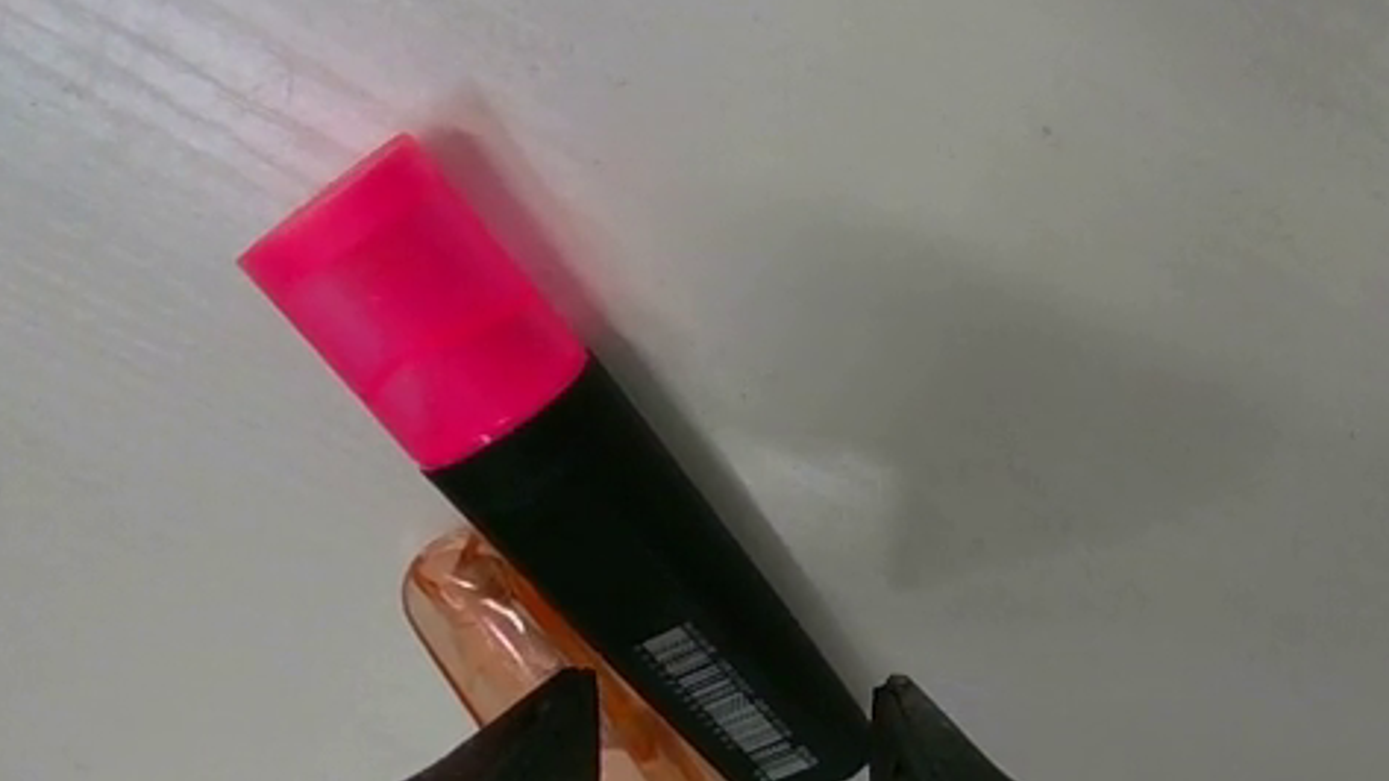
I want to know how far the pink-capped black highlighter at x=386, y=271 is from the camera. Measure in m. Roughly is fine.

approximately 0.12 meters

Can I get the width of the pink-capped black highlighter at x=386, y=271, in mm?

approximately 25 millimeters

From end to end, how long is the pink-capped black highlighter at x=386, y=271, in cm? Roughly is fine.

approximately 10 centimeters

